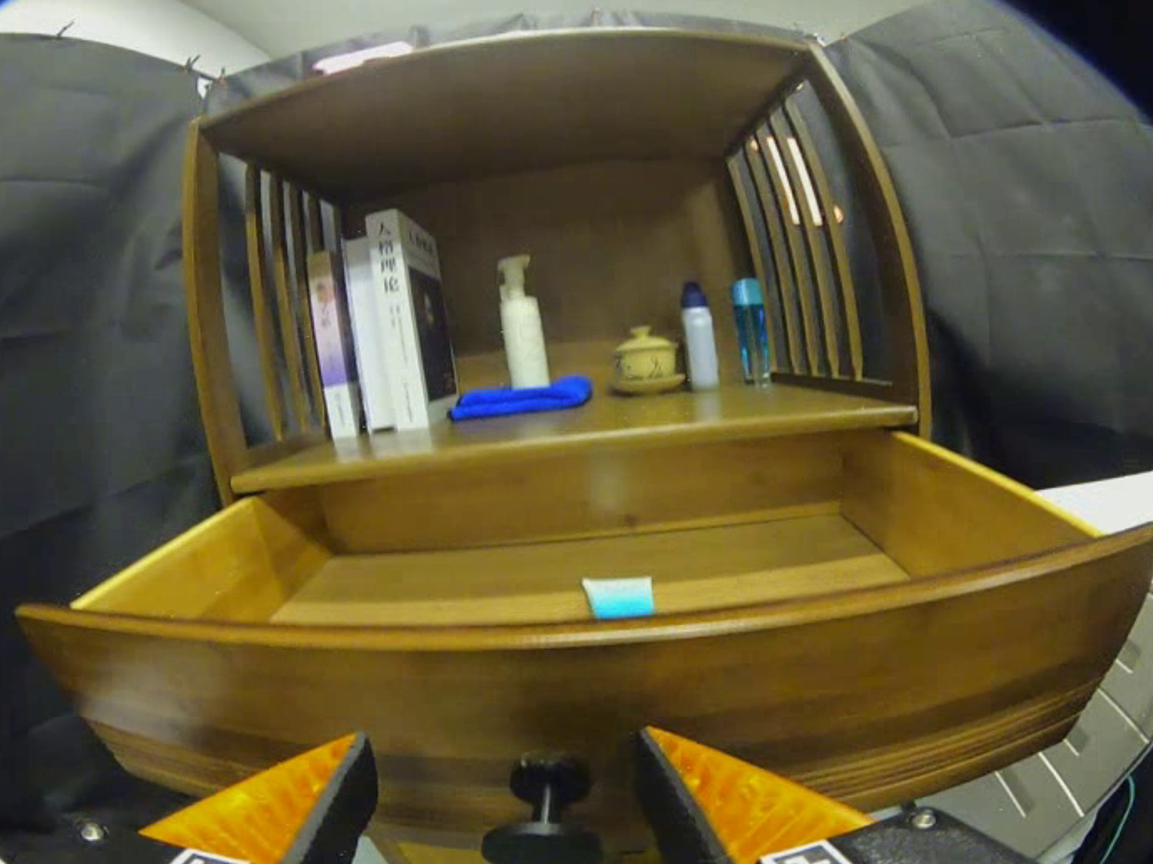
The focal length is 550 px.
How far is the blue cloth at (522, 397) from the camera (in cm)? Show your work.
True size ≈ 14.3 cm
Edge pixels: (454, 406), (590, 389)
Size in the image = √((590 − 454)² + (406 − 389)²) = 137 px
Distance = focal length × true size ÷ size in the image = 550 × 14.3 ÷ 137 = 57.4 cm
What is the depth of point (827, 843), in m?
0.064
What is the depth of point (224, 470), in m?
0.402
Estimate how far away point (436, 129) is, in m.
0.434
